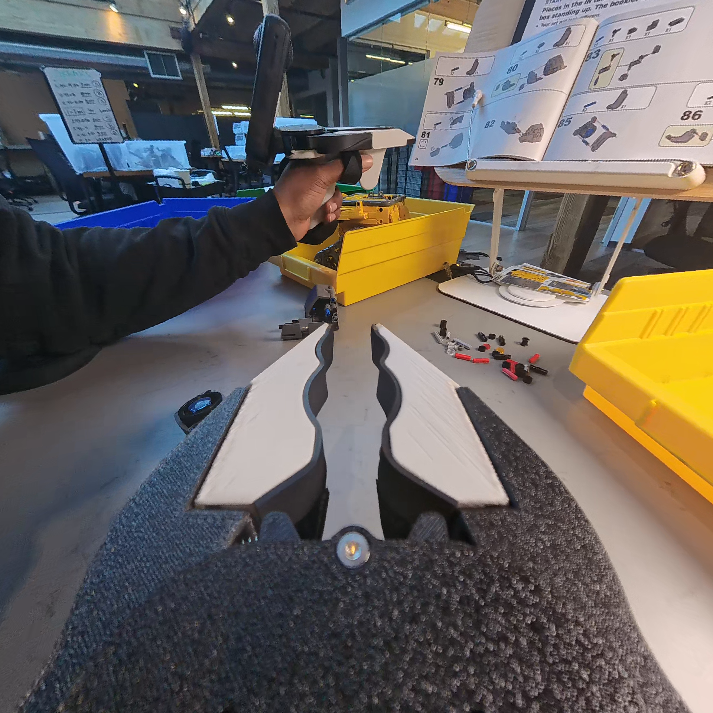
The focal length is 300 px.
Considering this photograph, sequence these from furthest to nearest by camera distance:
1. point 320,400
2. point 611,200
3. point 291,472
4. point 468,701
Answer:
point 611,200 > point 320,400 > point 291,472 > point 468,701

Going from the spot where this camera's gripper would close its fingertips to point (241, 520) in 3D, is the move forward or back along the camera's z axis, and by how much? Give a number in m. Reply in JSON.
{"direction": "back", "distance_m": 0.093}

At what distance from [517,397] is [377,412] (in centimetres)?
12.6

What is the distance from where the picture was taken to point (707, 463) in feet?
0.547

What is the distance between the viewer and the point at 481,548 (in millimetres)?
55

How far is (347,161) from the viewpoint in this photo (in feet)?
1.095

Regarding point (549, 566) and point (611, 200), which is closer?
point (549, 566)

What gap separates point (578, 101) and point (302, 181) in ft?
0.960

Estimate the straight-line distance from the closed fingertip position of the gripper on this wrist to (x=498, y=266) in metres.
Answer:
0.417

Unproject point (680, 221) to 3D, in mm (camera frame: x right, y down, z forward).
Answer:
(1714, -713, 1584)

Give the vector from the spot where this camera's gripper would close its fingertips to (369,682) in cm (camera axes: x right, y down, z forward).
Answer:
(0.2, 5.6, -11.4)

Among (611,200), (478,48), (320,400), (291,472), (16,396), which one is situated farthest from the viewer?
(611,200)

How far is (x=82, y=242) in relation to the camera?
0.984ft

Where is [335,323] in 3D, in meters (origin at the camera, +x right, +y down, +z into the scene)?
(-0.024, -0.037, 0.341)

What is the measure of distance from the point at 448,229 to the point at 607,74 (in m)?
0.227

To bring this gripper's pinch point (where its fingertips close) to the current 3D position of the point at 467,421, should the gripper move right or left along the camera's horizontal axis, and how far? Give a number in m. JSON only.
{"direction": "right", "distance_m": 0.031}

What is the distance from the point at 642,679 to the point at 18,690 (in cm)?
22.0

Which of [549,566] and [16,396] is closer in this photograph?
[549,566]

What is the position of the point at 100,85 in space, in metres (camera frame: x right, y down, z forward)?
(-1.380, -1.456, 1.610)

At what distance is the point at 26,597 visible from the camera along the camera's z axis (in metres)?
0.151

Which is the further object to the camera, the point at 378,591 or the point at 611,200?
the point at 611,200

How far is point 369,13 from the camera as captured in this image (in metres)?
4.193

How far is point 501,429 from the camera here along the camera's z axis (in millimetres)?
80

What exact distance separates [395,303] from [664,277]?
0.272 meters

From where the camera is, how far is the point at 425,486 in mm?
66

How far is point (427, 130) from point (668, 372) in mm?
397

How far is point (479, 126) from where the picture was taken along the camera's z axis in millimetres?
363
